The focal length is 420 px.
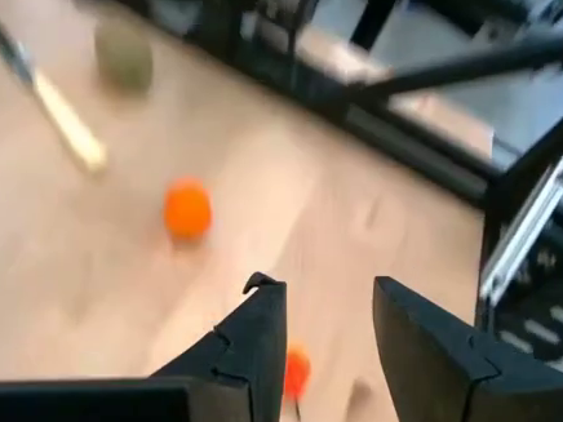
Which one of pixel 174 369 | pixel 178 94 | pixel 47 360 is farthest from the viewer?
pixel 178 94

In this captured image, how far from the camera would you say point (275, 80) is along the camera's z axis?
1.506ft

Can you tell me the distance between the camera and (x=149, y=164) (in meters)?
0.36

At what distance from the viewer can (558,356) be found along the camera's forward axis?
0.55 metres

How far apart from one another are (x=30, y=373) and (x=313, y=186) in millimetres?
271

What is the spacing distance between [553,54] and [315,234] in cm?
24.8

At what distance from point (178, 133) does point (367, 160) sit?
0.20m

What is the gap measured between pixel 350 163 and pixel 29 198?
297 mm

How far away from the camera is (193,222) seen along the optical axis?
315 millimetres

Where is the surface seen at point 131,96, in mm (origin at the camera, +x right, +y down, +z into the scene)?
(-143, -109, 401)

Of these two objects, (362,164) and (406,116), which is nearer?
(362,164)

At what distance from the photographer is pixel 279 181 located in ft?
1.31

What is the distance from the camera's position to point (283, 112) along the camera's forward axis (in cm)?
45.9

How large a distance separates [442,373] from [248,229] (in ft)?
0.97

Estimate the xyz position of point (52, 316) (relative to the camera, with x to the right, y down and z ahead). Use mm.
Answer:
(-148, 68, 270)

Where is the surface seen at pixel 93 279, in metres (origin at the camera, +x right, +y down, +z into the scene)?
(-0.131, 0.048, 0.292)

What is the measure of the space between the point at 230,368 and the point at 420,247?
1.232 feet

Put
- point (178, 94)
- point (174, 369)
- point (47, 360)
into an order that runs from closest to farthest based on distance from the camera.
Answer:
point (174, 369) → point (47, 360) → point (178, 94)

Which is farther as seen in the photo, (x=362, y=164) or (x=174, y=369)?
(x=362, y=164)

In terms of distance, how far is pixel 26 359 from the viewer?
251 mm

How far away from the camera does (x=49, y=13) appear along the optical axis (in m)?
0.43

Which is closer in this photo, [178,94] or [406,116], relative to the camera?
[178,94]

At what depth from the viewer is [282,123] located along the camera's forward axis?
44.9 centimetres
